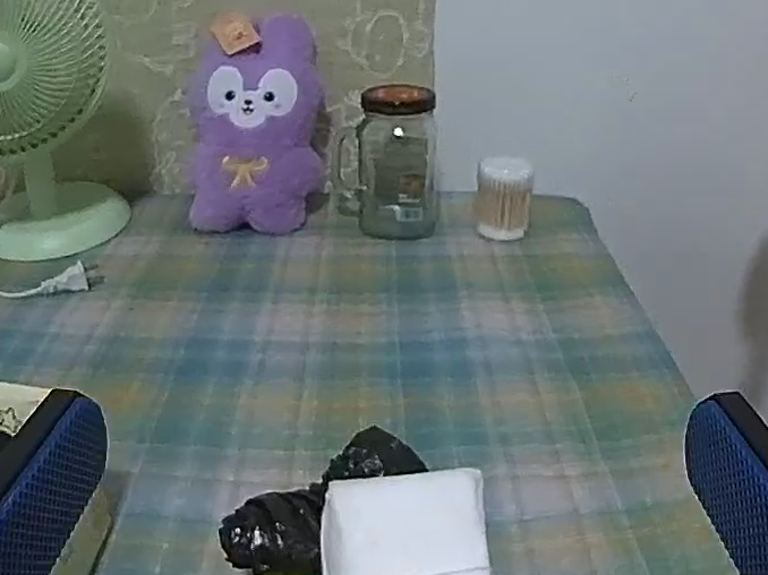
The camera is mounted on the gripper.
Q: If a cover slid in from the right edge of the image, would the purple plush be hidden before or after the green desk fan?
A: before
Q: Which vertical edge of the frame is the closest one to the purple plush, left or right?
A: left
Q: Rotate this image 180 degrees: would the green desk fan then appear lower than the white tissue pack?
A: yes
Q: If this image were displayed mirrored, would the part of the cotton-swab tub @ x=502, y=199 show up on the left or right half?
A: left
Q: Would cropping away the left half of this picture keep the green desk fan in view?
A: no
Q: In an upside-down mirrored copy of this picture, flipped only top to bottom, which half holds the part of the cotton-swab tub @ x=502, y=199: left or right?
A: right
